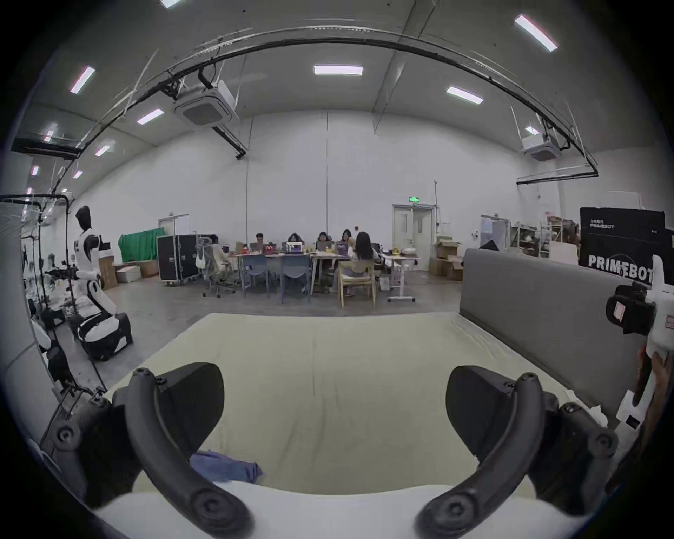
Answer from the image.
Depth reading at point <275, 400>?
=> 0.61 metres
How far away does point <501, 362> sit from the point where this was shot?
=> 0.70 metres
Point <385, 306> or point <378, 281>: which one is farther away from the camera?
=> point <378, 281>
